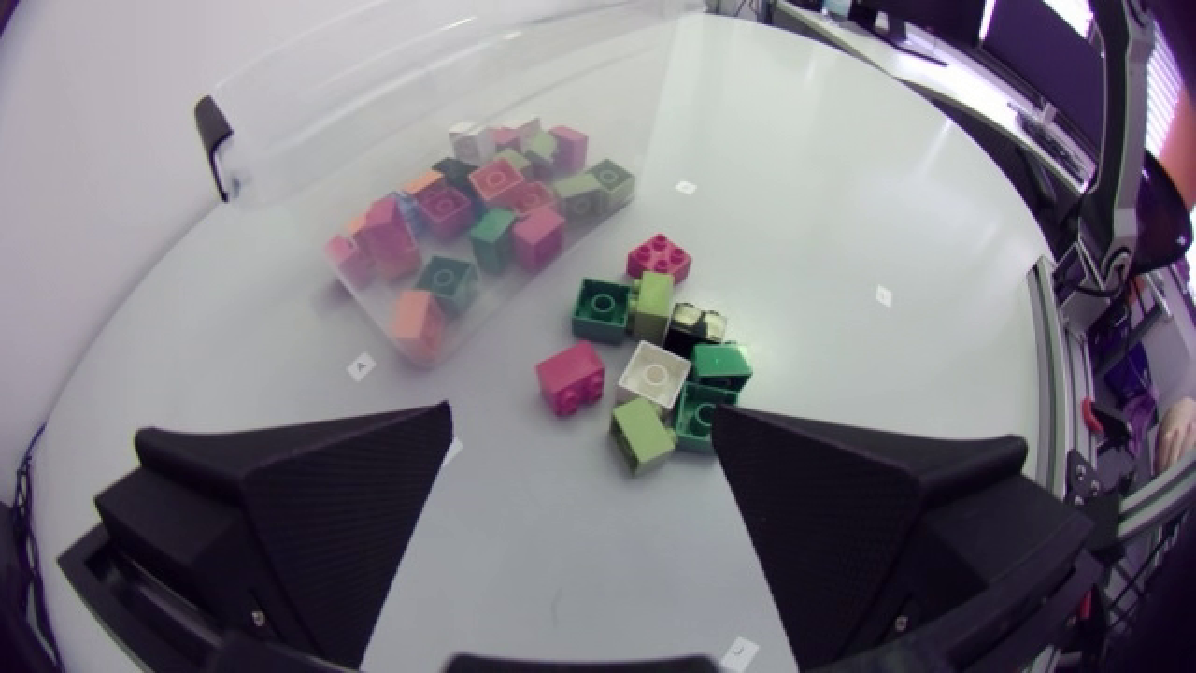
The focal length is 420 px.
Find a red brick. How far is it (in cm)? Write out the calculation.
Position in the image: (570, 376)
Endpoints: (543, 395), (602, 364)
Apparent span = √((602 − 543)² + (395 − 364)²) = 67 px
True span ≈ 3.5 cm
Depth = focal length × true span ÷ apparent span = 420 × 3.5 ÷ 67 = 21.9 cm
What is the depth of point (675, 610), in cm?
16.9
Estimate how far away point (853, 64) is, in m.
0.639
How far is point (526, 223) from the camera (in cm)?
23.8
